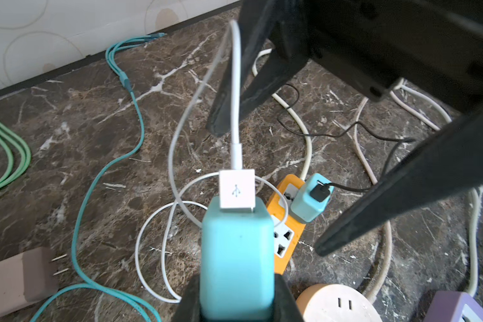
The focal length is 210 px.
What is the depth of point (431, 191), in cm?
6.5
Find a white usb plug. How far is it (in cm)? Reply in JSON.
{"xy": [237, 181], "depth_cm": 7.8}
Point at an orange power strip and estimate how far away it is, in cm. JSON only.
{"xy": [288, 233], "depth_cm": 25.6}
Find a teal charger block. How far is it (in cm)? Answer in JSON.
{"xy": [237, 273], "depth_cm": 7.1}
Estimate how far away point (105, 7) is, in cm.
34.8
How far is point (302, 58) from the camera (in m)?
0.134
